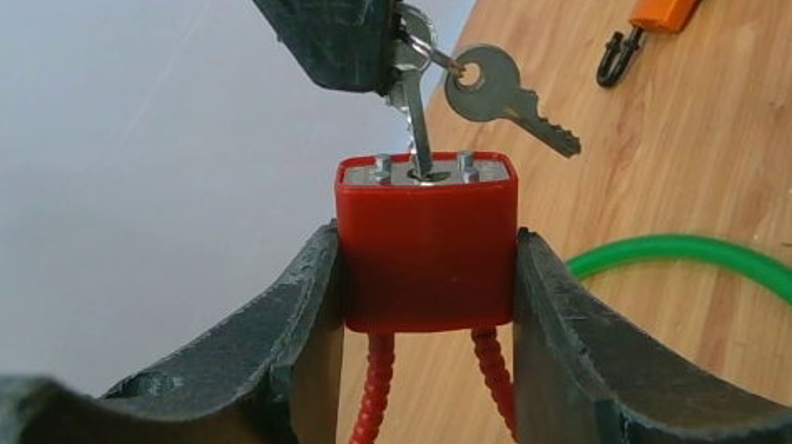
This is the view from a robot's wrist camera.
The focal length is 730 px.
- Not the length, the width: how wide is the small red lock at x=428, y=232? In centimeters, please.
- Close to 3.2 cm.
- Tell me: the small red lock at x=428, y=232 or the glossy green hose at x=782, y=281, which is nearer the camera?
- The small red lock is in front.
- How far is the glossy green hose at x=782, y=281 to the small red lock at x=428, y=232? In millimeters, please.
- They're about 194 mm apart.
